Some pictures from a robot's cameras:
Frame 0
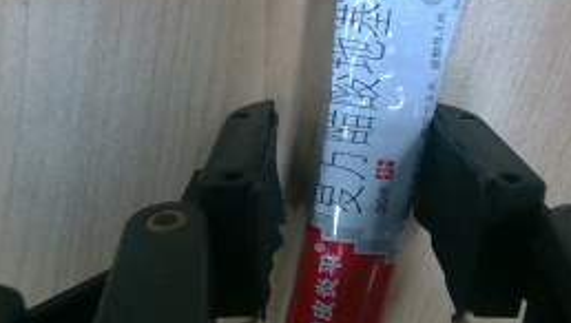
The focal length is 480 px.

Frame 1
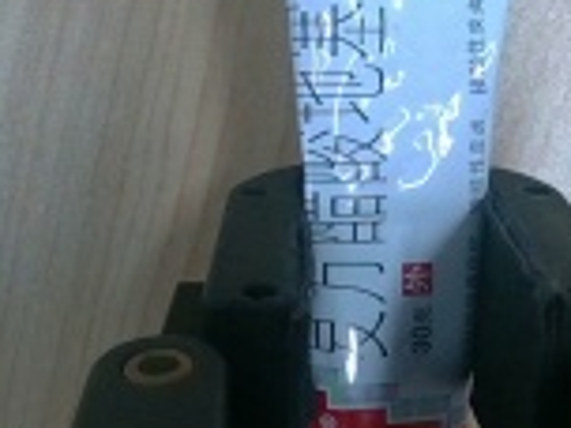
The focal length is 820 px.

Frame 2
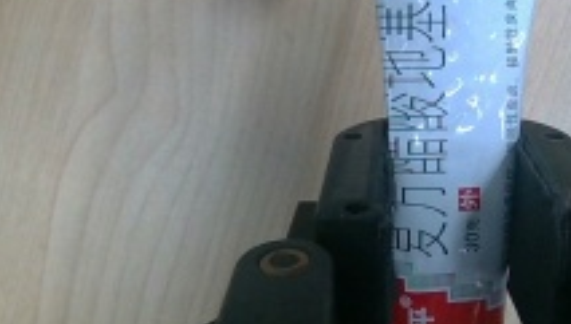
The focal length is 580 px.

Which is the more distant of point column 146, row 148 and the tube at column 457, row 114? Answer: point column 146, row 148
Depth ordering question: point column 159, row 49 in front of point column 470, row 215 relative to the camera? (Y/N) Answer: N
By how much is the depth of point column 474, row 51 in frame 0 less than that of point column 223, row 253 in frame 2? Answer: 4.9 in
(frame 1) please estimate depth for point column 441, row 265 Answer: ~3.6 in
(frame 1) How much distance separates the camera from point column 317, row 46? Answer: ~3.3 in
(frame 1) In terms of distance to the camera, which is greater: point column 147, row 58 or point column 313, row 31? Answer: point column 147, row 58
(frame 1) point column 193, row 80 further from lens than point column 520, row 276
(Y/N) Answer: Y
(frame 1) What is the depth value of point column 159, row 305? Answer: ~4.8 in
